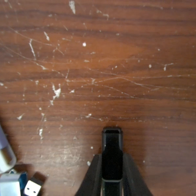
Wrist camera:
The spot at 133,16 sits 3.6 inches from the camera.
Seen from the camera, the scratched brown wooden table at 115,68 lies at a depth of 3.7 inches.
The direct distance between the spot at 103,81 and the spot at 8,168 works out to 4.3 inches.
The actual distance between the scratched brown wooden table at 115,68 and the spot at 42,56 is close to 2.6 inches.
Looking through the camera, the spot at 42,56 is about 4.0 inches away.
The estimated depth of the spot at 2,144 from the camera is 3.9 inches.
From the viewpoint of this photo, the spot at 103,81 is 3.8 inches away.
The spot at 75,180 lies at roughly 4.0 inches from the camera.
